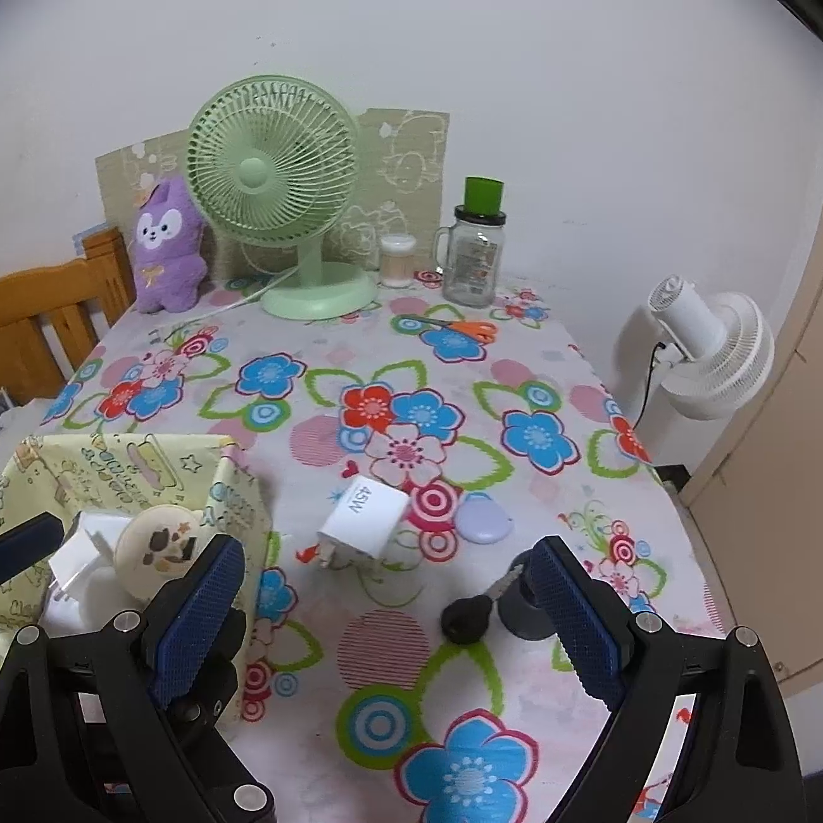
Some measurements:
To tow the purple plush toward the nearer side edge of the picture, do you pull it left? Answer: yes
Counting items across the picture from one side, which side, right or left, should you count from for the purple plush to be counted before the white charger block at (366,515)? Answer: left
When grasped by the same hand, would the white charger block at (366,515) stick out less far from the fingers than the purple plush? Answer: yes
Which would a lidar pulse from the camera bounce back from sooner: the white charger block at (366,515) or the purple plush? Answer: the white charger block
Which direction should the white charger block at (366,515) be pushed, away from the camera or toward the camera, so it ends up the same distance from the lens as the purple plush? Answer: away from the camera
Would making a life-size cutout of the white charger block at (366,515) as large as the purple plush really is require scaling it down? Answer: no
